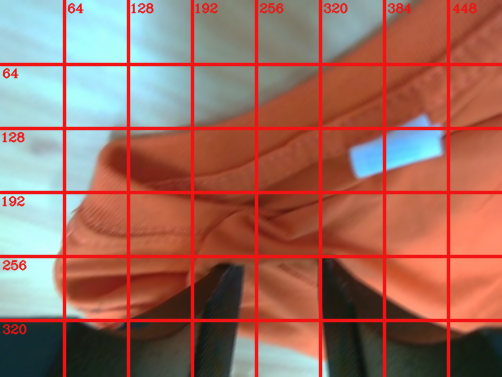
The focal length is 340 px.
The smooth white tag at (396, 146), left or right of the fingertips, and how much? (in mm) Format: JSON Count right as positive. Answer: {"right_mm": 37}
